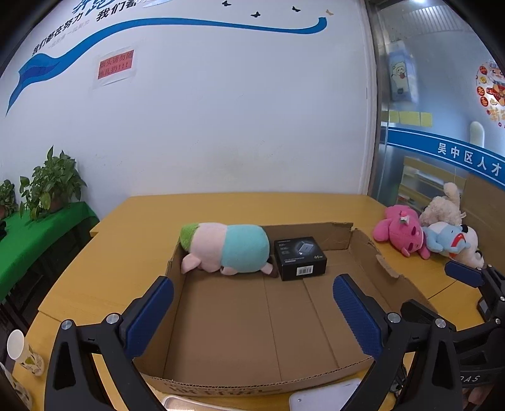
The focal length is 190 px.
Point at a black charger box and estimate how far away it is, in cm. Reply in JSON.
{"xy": [300, 258], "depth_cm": 38.9}
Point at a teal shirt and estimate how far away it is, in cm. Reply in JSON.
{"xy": [227, 249], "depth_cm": 36.0}
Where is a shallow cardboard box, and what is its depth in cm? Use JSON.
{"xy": [367, 249], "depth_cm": 40.9}
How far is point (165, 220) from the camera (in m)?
0.641
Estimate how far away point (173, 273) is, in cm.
31.4
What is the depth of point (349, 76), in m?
0.747
